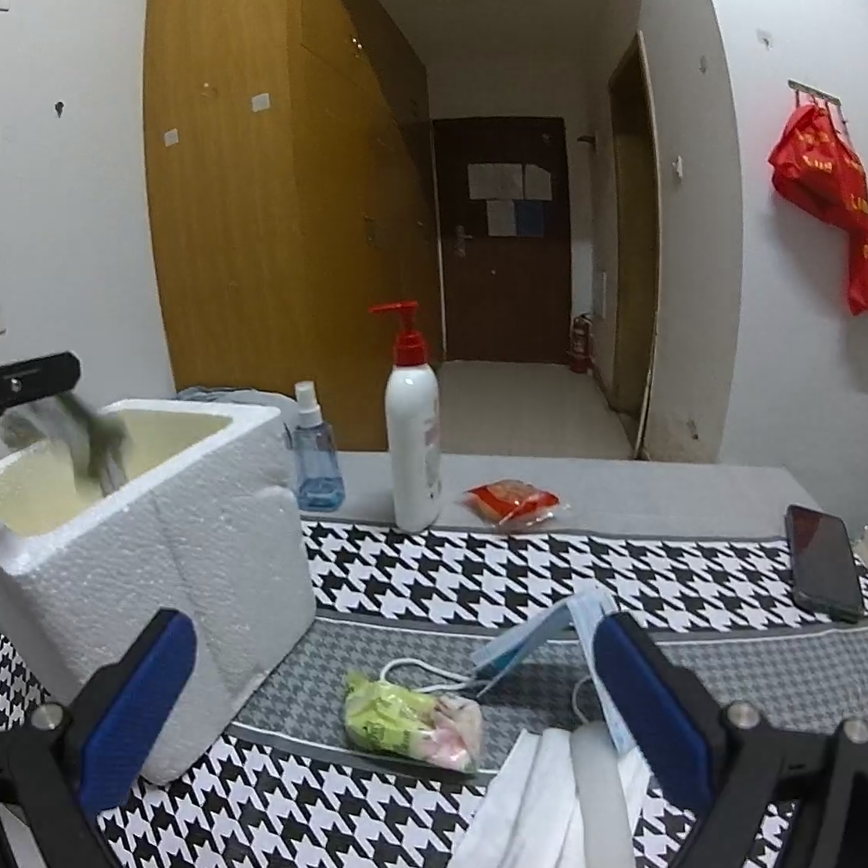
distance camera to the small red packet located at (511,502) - 42 centimetres
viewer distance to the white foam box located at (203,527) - 22 centimetres
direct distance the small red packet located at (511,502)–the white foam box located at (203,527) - 28 centimetres
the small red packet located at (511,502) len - 9 centimetres
